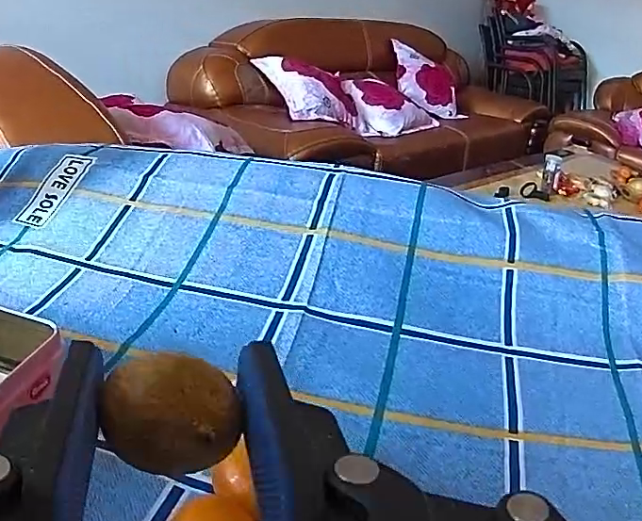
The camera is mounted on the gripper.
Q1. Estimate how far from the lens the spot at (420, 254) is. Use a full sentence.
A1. From the look of it, the spot at (420, 254) is 428 mm from the camera.

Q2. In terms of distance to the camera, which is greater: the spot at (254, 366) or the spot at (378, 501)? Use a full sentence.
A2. In terms of distance to the camera, between the spot at (254, 366) and the spot at (378, 501) the larger belongs to the spot at (254, 366).

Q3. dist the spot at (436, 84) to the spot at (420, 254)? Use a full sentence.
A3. The Euclidean distance from the spot at (436, 84) to the spot at (420, 254) measures 2818 mm.

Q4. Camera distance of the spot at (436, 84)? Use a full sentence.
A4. The distance from the camera to the spot at (436, 84) comes out to 3025 mm.

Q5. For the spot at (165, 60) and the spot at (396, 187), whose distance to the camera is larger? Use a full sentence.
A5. When the spot at (165, 60) and the spot at (396, 187) are compared by camera distance, the farther is the spot at (165, 60).

